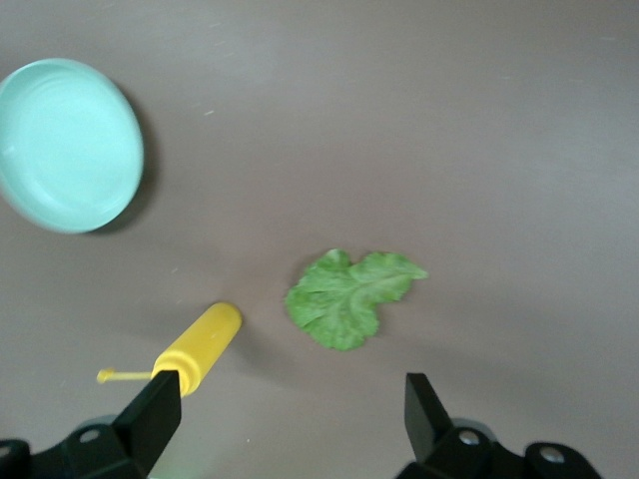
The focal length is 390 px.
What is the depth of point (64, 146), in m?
0.478
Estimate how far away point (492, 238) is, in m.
0.441
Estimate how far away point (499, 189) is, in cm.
42.9
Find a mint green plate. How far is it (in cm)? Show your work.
Pixel: (72, 152)
Edges: (71, 61), (71, 233)
Apparent span = 233 - 61 = 172 px
Real span ≈ 20.0 cm
Distance = focal length × real span / apparent span = 390 × 20.0 / 172 = 45.3 cm
